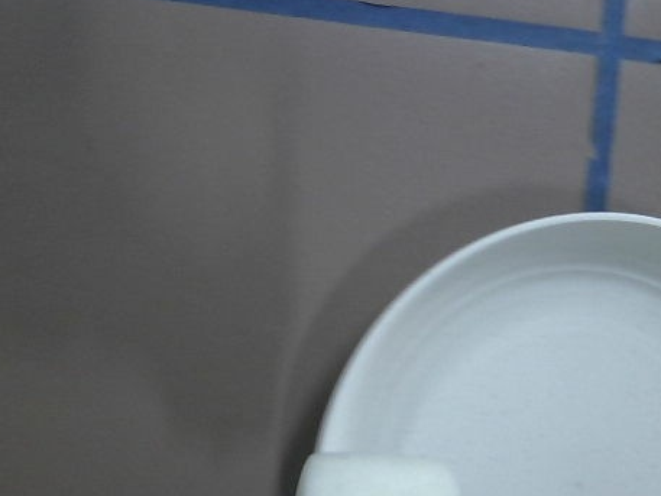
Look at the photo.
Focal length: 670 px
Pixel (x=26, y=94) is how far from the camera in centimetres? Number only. 25.8
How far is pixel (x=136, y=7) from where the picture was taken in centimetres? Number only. 26.4
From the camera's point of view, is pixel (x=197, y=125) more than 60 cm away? no
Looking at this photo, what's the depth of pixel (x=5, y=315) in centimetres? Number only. 25.0
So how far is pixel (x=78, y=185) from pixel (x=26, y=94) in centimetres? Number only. 4.1
